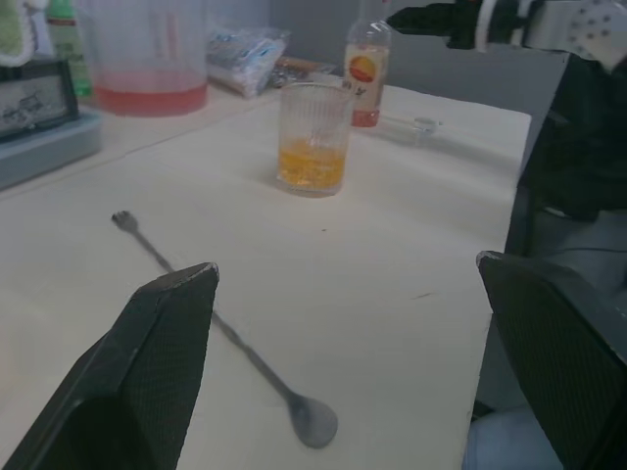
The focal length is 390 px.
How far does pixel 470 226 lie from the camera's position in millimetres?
356

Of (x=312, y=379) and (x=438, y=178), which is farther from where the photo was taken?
(x=438, y=178)

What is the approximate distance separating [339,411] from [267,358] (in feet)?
0.16

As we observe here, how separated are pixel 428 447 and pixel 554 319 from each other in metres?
0.14

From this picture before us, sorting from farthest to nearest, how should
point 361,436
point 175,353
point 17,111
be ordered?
point 17,111 > point 361,436 > point 175,353

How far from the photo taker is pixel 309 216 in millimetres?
351

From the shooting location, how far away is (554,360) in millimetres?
70

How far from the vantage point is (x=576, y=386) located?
6.5cm

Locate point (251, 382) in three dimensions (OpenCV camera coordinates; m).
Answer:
(-0.032, 0.078, 0.201)

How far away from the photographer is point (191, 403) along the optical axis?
0.08 m

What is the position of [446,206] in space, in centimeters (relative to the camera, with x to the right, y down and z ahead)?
(13.4, -2.7, 38.6)

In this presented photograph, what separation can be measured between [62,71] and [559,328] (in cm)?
46.7

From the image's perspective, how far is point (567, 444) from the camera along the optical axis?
0.220ft

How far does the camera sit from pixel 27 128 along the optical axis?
364mm

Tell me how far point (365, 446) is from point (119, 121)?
493 mm

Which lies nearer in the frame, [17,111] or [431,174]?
[17,111]

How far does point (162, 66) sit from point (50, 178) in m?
0.22

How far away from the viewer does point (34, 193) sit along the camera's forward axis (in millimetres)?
344

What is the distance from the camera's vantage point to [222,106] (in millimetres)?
588

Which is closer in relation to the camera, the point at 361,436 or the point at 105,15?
the point at 361,436

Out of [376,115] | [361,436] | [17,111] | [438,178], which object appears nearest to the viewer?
[361,436]

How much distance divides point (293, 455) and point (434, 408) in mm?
76

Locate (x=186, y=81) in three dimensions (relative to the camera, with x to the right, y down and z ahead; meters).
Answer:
(-0.174, -0.210, 0.532)
